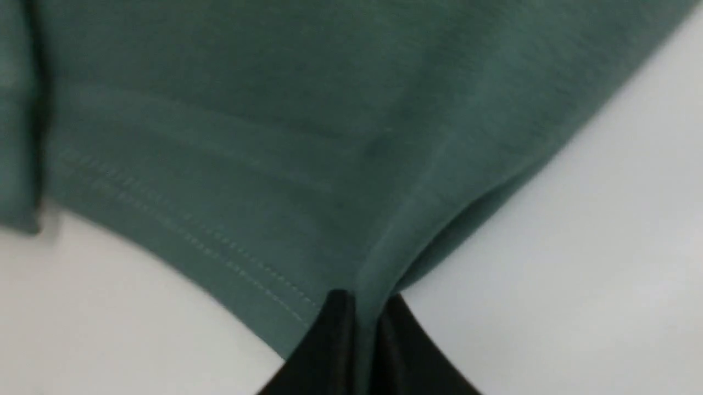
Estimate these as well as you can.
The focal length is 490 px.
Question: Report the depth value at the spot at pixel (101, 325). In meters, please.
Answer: 0.184 meters

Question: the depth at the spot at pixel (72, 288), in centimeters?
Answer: 18.0 centimeters

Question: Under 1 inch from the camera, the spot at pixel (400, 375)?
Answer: no

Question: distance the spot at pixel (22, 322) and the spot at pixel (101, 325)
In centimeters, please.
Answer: 3.6 centimeters

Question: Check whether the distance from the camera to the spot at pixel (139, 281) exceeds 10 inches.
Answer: no

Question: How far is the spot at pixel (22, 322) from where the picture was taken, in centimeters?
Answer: 19.2 centimeters

